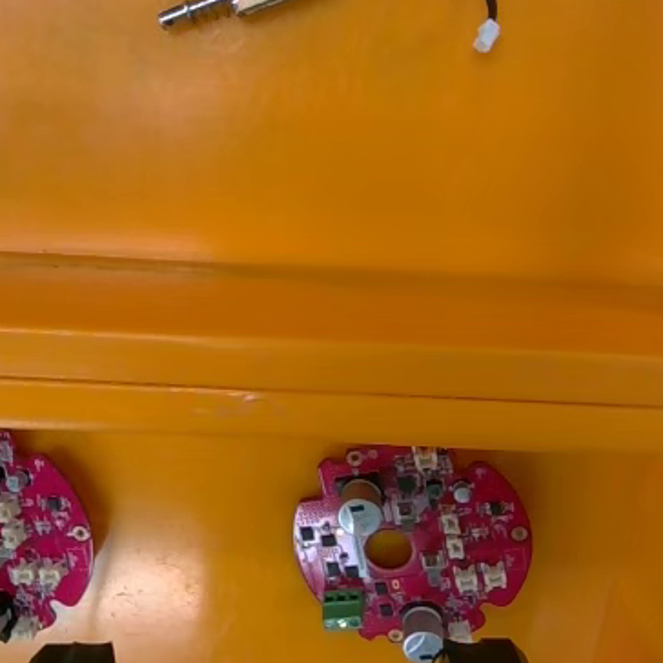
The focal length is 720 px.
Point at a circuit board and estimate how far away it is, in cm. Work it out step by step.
Pixel: (374, 536)
Edge pixels: (295, 544), (530, 544)
Size in the image = 530 - 295 = 235 px
Real size ≈ 9.0 cm
Depth = focal length · real size / size in the image = 720 · 9.0 / 235 = 27.6 cm
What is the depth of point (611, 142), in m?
0.241
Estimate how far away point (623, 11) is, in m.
0.228
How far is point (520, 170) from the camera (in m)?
0.244
